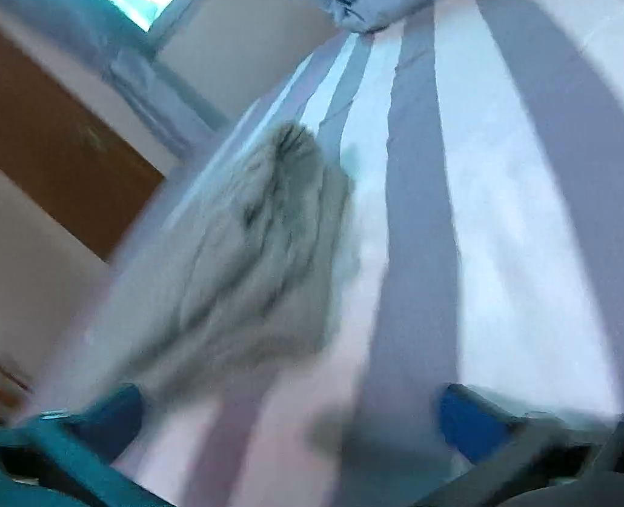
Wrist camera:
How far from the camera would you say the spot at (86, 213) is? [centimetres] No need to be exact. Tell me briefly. The camera sees the spot at (86, 213) at a depth of 206 cm.
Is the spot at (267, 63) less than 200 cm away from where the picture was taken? Yes
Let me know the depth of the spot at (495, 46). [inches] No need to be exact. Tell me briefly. The spot at (495, 46) has a depth from the camera of 11 in.
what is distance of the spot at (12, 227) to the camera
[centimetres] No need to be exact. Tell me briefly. The camera sees the spot at (12, 227) at a depth of 205 cm.
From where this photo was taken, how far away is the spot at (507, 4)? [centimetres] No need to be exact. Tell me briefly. From the viewpoint of this photo, the spot at (507, 4) is 31 cm away.
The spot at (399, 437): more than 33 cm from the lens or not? No
